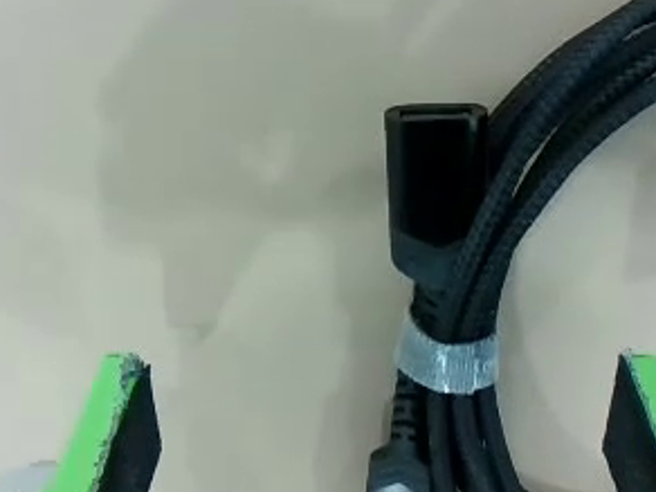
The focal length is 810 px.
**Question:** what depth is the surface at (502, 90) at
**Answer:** 15.3 cm.

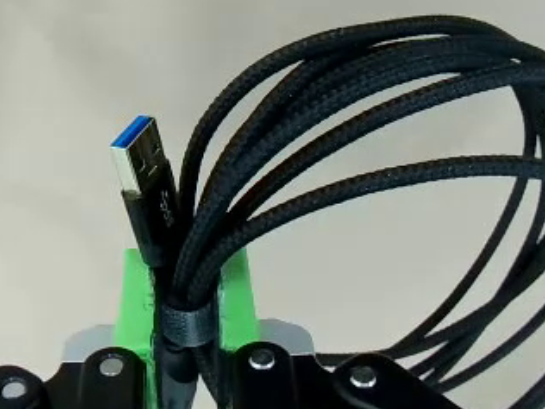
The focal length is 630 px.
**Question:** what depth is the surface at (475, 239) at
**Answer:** 36.6 cm.

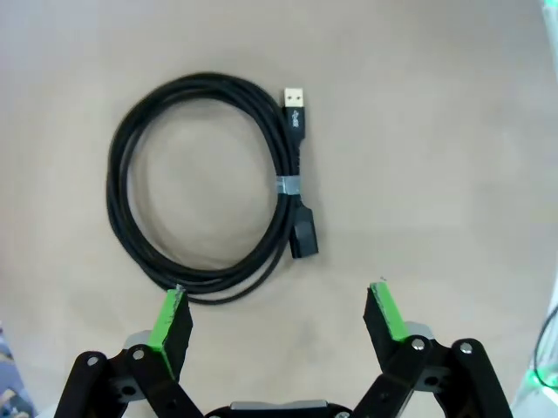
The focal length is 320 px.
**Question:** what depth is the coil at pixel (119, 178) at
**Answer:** 21.0 cm.

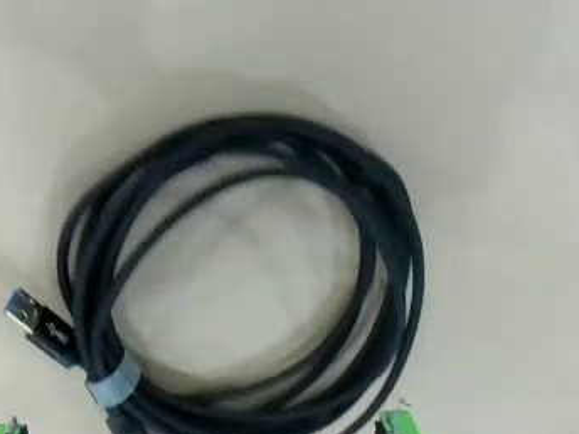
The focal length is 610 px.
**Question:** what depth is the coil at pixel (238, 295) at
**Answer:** 23.0 cm.

